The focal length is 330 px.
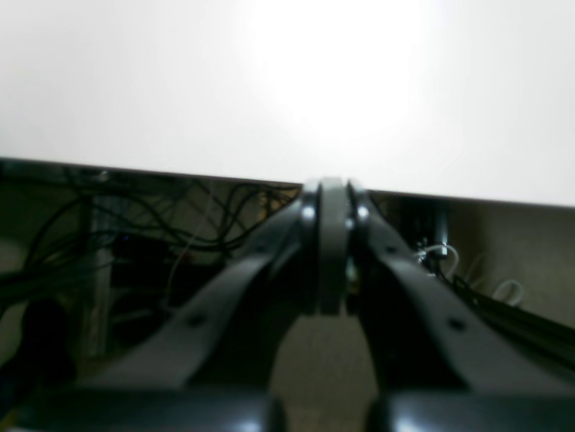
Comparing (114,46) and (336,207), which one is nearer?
(336,207)

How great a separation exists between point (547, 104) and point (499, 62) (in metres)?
0.031

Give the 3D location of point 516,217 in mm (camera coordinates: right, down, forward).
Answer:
(619, 4, 810)

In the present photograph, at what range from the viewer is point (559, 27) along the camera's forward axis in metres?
0.145

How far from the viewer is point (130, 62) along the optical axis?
0.561 ft

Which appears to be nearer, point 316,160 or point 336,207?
point 336,207

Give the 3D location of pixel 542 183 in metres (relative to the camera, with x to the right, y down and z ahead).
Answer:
(0.124, -0.016, 0.144)

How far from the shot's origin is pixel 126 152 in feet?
0.556

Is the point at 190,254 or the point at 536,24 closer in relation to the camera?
the point at 536,24

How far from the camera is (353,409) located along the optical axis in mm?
879

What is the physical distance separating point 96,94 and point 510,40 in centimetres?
20.7

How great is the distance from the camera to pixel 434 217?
67.3 centimetres

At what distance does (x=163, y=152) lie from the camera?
0.548ft

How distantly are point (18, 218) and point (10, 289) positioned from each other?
447 millimetres

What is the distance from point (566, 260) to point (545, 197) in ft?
2.964

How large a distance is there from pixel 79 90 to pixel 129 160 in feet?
0.142

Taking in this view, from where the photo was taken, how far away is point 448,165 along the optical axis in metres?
0.150

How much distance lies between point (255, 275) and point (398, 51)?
13.8 cm

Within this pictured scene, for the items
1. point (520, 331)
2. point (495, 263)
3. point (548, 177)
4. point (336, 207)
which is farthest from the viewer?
point (495, 263)

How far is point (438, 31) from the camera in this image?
15.3cm

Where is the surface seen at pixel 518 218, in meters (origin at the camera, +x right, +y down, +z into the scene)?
(0.625, 0.005, 0.810)

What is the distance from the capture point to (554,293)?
0.785 m

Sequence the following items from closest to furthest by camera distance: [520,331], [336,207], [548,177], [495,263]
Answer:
[336,207] < [548,177] < [520,331] < [495,263]
